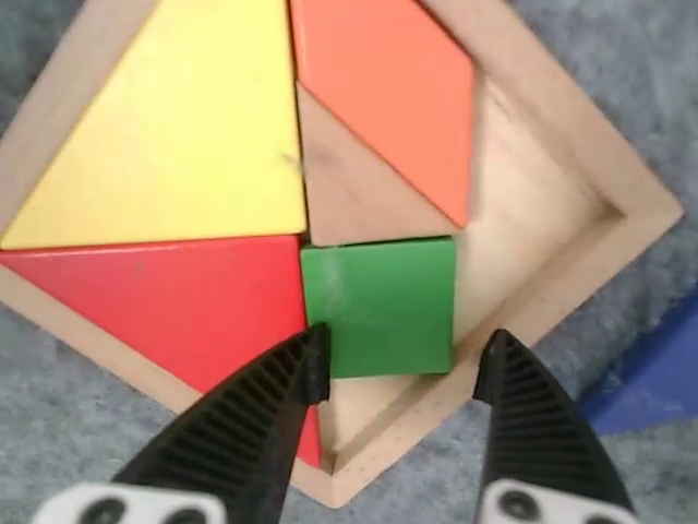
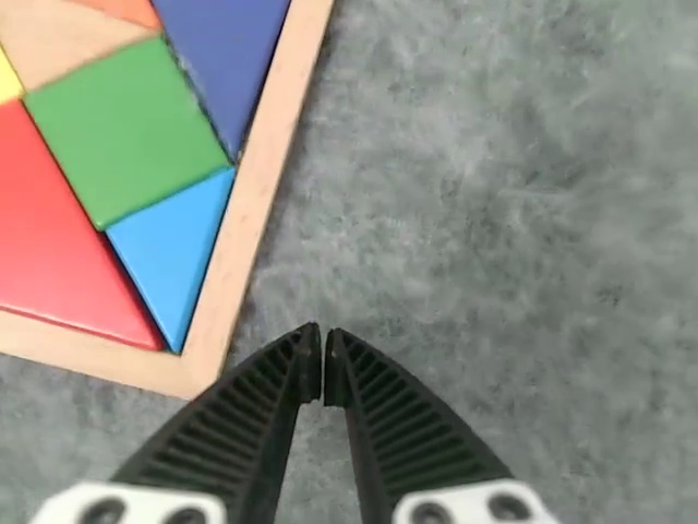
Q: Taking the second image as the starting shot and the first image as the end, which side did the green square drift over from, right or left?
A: Left
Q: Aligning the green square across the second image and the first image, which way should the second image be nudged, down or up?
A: Down
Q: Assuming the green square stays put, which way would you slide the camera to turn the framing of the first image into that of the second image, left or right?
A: Right
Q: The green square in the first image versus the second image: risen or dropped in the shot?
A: Dropped
